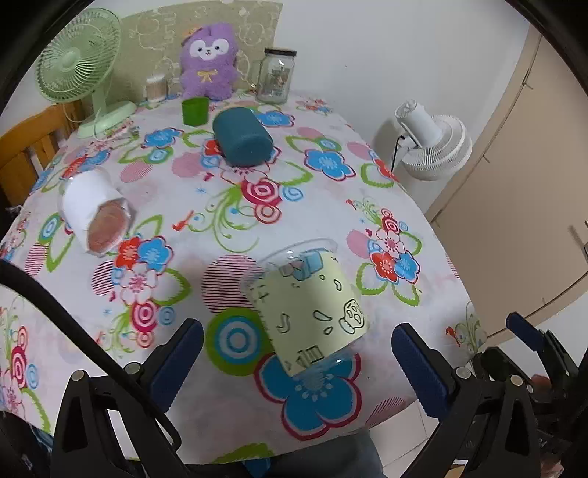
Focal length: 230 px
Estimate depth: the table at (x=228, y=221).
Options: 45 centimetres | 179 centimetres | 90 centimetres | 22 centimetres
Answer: 22 centimetres
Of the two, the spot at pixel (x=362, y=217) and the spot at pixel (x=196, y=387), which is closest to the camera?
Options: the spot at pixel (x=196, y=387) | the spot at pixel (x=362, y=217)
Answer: the spot at pixel (x=196, y=387)
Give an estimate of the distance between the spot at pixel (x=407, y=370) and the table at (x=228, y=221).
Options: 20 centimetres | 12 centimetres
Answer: 20 centimetres
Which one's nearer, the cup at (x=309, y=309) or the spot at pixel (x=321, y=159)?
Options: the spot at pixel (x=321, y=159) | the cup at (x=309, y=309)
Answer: the cup at (x=309, y=309)
